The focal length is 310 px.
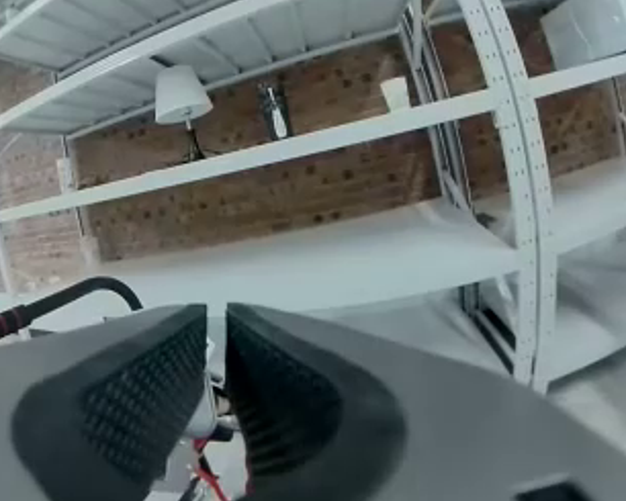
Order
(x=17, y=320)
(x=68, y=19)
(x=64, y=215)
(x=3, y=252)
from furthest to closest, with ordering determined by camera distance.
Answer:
1. (x=64, y=215)
2. (x=3, y=252)
3. (x=68, y=19)
4. (x=17, y=320)

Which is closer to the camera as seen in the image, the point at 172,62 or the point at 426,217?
the point at 172,62

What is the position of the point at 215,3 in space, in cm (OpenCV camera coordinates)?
(-42.8, -124.5, 118.3)

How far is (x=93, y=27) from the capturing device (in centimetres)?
100.0

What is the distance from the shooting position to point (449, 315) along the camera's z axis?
57.85 inches

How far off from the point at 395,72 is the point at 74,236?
2.218 m

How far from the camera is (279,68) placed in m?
1.346

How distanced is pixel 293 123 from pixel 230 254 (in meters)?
0.707

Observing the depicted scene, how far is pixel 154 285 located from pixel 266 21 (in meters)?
1.125

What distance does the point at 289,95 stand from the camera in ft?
4.579

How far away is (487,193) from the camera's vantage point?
1510 mm

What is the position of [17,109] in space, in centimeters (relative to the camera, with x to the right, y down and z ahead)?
(-122.1, -52.7, 80.7)

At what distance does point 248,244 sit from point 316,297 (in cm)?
65.3

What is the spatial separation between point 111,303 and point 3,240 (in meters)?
0.663

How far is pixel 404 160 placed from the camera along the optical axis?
1.476 meters

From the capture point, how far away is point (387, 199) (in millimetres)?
1535

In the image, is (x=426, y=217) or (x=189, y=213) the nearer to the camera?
(x=426, y=217)

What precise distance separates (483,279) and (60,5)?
1.856 m

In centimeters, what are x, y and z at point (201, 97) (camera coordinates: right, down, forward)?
(-38.4, -54.4, 96.3)

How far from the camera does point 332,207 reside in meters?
1.559

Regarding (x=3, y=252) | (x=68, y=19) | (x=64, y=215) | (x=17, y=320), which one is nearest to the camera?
(x=17, y=320)

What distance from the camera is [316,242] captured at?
4.368 ft

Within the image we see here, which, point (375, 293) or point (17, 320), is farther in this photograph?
point (375, 293)
